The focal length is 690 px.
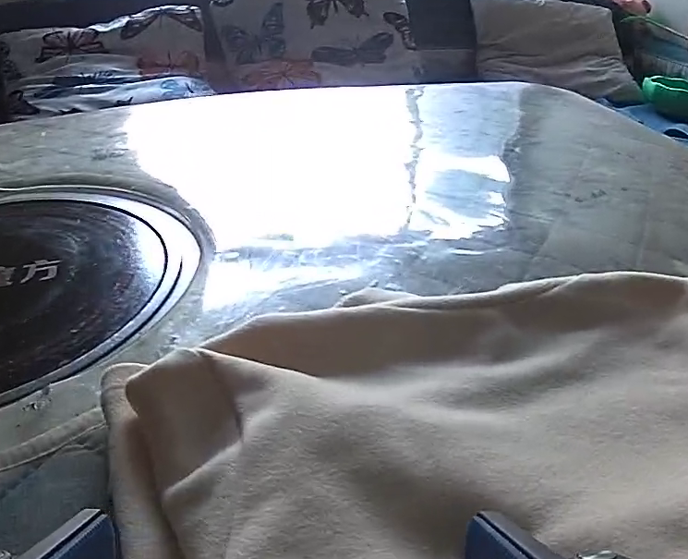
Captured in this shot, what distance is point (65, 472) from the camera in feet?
0.66

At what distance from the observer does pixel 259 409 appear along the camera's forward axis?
0.19 m

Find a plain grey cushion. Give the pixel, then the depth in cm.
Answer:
(554, 42), 219.2 cm

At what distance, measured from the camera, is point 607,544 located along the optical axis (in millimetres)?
146

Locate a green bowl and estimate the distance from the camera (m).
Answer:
(680, 94), 1.961 m

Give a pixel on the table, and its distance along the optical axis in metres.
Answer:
[609,187], 0.461 metres

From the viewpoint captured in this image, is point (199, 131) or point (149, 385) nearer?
point (149, 385)

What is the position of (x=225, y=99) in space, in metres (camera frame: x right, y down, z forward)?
(-0.110, -0.173, 0.637)

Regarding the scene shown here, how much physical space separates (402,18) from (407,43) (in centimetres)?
8.2

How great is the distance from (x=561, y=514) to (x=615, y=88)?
2.26 meters

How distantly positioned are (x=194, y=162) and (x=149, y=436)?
1.013 ft

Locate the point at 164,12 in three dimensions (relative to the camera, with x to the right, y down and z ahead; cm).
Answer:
(-49.9, -78.1, 183.9)

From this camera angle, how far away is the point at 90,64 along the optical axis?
1738 mm

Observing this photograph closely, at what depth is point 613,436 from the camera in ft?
0.62

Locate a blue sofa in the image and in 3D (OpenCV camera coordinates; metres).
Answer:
(72, 7), at (-0.773, -0.818, 1.802)

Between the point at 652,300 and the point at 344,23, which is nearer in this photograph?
the point at 652,300

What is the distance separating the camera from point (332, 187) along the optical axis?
431 millimetres

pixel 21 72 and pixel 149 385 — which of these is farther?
pixel 21 72

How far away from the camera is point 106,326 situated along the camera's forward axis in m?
0.28

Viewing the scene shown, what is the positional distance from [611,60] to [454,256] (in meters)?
2.24

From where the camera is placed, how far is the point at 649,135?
0.60 m
